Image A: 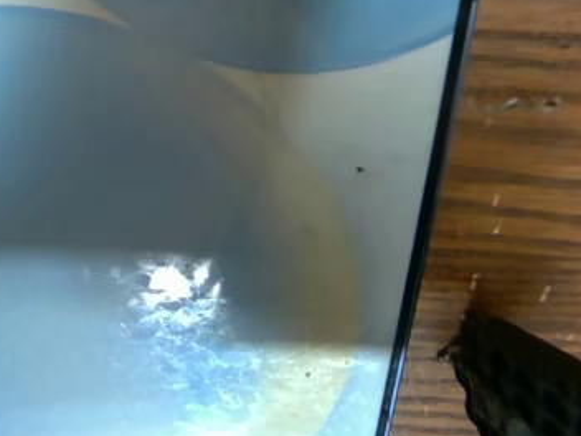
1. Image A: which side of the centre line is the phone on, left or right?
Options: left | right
left
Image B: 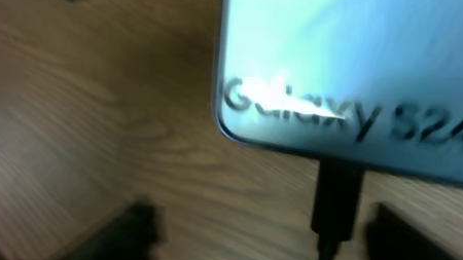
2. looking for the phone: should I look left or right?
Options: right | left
right
